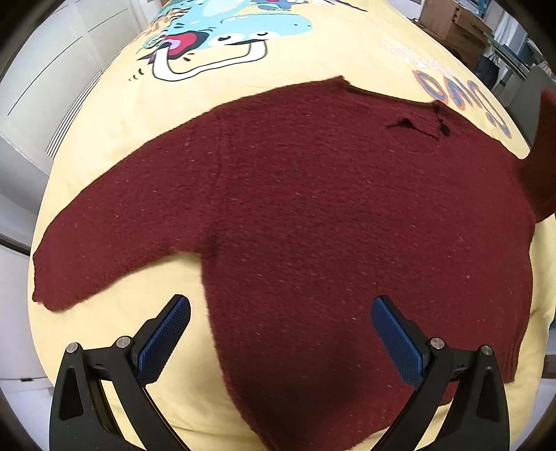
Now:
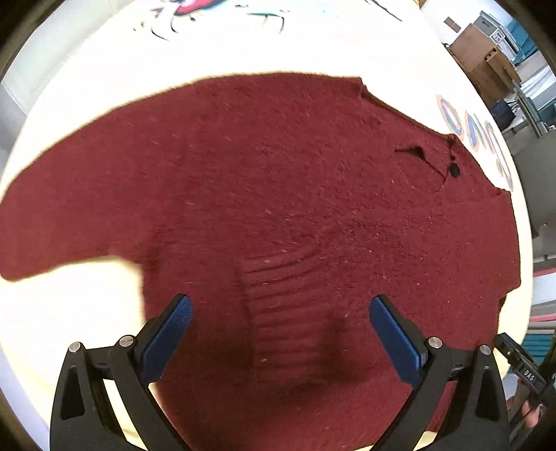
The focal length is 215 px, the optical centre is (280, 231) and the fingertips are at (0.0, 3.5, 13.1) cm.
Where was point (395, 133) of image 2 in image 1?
[382, 113]
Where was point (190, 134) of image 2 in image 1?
[221, 149]
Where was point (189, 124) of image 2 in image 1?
[218, 142]
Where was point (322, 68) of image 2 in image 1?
[310, 75]
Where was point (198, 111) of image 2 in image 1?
[222, 131]
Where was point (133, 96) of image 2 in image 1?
[161, 130]
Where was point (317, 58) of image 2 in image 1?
[304, 70]
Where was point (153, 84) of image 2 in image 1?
[173, 118]
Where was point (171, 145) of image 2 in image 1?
[207, 159]
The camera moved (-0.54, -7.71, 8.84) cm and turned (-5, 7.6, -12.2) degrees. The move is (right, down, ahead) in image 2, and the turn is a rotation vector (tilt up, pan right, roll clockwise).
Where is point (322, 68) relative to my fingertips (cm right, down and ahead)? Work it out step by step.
Same point in image 1: (310, 75)
Lens distortion: too large to triangulate
Depth by eye ≈ 17.8 cm
Right of the camera ≈ 4.5 cm
Down from the camera ≈ -17.6 cm
Offset = (right, down, depth) - fingertips = (4.5, -17.6, 17.8) - (0.0, 3.5, 13.1) = (4.5, -21.1, 4.7) cm
If I closed now, would that point be between the fingertips? no
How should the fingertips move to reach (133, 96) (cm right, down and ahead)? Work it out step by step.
Same point in image 1: (161, 130)
Lens distortion: too large to triangulate
Depth by eye ≈ 13.7 cm
Right of the camera ≈ -14.1 cm
Down from the camera ≈ -13.0 cm
Offset = (right, down, depth) - fingertips = (-14.1, -13.0, 13.7) - (0.0, 3.5, 13.1) = (-14.1, -16.5, 0.6) cm
If I closed now, would that point be between the fingertips? no
